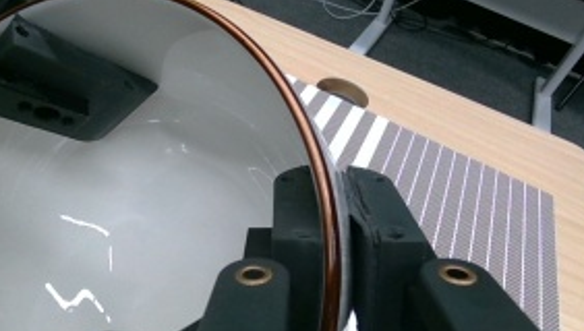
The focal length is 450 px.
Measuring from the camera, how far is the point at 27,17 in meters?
0.106

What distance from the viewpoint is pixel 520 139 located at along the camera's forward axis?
1.424ft

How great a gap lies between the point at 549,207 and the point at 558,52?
2069mm

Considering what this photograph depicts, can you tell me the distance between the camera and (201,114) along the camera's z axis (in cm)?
11.5

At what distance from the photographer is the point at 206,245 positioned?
0.423 feet

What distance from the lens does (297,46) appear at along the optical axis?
0.457 m

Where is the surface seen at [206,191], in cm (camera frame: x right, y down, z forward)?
(-2.4, 0.7, 12.8)

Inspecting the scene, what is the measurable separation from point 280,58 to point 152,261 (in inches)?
12.97

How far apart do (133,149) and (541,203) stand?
34.9 centimetres

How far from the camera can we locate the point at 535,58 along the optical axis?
7.025 feet

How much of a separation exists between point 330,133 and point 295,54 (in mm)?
116

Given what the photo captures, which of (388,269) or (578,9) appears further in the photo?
(578,9)

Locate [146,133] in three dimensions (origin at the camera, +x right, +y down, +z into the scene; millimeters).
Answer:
(-41, -9, 126)

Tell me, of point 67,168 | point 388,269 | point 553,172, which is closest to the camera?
point 388,269

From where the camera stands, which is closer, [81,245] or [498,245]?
[81,245]

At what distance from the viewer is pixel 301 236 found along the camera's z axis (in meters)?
0.070

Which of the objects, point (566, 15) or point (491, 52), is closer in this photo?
point (566, 15)

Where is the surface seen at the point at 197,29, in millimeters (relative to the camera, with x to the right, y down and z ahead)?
(-19, -27, 89)

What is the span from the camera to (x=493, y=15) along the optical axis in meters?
2.111

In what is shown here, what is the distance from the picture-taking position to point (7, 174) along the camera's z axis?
117mm

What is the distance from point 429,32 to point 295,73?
1927 millimetres

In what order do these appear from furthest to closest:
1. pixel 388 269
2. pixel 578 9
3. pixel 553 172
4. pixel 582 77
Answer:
pixel 582 77 > pixel 578 9 > pixel 553 172 > pixel 388 269
